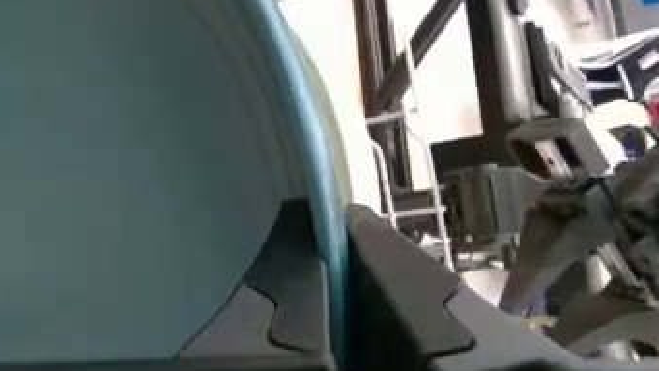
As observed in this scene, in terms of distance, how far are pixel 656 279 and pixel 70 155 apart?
36.0 centimetres

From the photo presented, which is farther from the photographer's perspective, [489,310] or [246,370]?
[489,310]

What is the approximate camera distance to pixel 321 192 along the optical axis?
89 mm

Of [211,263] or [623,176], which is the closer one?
[211,263]

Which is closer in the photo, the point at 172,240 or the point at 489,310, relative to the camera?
the point at 489,310

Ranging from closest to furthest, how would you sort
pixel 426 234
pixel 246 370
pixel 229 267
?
pixel 246 370
pixel 229 267
pixel 426 234

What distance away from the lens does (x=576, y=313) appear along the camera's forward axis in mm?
409

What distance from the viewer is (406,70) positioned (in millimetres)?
740

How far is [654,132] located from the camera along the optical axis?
0.415 metres

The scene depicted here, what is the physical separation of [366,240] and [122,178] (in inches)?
2.77

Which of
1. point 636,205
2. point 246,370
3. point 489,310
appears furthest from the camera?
point 636,205

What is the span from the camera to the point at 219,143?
0.405 ft

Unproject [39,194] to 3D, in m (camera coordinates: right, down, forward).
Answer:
(-0.071, 0.002, 0.148)

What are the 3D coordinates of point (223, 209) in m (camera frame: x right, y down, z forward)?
(-0.022, 0.005, 0.126)

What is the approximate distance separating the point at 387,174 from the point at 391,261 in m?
0.686

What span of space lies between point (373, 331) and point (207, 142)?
0.195 ft

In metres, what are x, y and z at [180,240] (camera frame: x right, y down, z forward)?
(-0.032, 0.012, 0.133)

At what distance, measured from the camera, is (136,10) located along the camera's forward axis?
0.414 feet

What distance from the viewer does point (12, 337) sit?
0.154 metres

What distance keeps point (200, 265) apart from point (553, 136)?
0.972 ft

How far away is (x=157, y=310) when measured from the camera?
0.137 m

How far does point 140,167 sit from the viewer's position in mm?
135

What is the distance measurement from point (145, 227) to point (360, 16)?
26.76 inches
